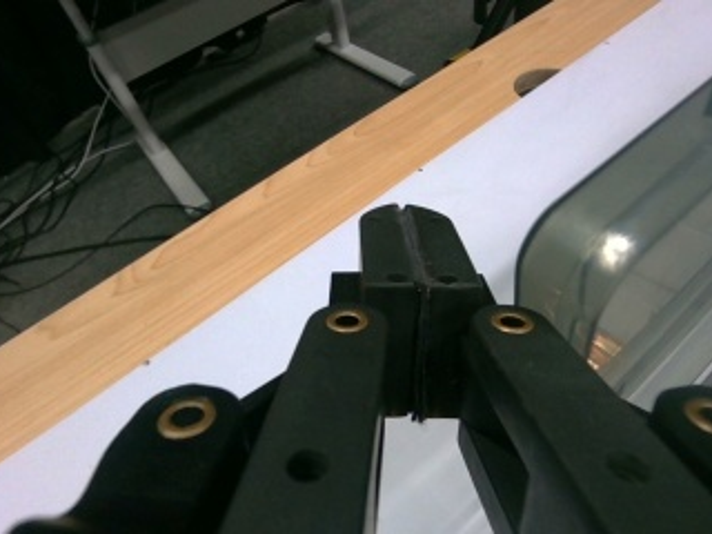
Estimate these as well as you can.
How far does the camera sit from the surface at (154, 107)?
A) 1571.3 cm
B) 761.7 cm
C) 369.3 cm
D) 179.0 cm
D
From this vantage point, how far off is the surface at (481, 58)?
A) 180.5 cm
B) 42.5 cm
C) 20.6 cm
D) 87.5 cm
B
How much distance separates the camera from the surface at (234, 85)?
A) 492.5 cm
B) 251.0 cm
C) 351.6 cm
D) 179.2 cm
D
Which one is closer up, the surface at (710, 52) or the surface at (526, 323)?
A) the surface at (710, 52)
B) the surface at (526, 323)
B
Give me the depth of the surface at (383, 288).
A) 8.7 cm
B) 35.9 cm
C) 17.7 cm
D) 4.3 cm
A
